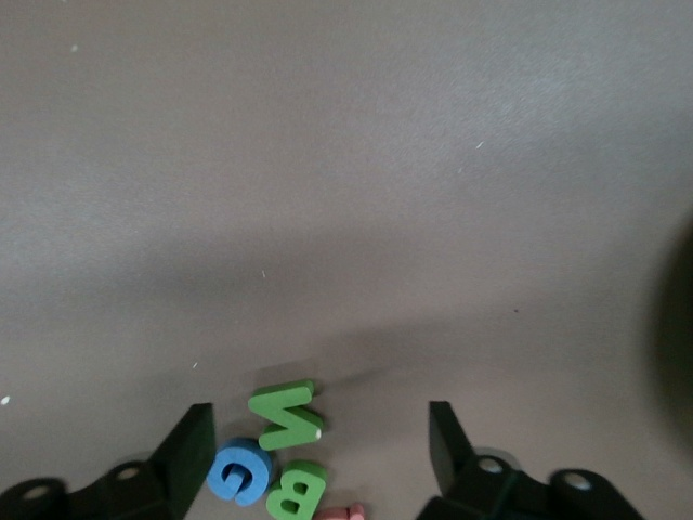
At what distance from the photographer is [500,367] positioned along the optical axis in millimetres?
207

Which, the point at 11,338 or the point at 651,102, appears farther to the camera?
the point at 11,338

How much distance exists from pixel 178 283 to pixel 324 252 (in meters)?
0.07

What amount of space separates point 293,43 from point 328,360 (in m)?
0.15

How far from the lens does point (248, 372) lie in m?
0.21

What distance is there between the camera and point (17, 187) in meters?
0.20

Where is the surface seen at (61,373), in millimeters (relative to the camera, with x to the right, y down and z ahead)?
(-148, 57, 214)

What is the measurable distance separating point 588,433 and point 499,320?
76 millimetres

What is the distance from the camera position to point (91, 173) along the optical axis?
0.650 ft

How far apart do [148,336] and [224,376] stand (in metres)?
0.04

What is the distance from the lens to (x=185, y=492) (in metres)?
0.12

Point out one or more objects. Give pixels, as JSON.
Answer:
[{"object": "red letter", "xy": [341, 511]}]

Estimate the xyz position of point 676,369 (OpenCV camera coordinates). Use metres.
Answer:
(0.160, 0.053, 0.203)

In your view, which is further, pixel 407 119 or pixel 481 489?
pixel 407 119

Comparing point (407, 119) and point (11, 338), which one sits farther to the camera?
point (11, 338)

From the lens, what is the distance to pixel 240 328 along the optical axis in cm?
20.8

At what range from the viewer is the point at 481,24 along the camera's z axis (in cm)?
18.5

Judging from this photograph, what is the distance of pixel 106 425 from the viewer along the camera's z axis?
0.22 metres
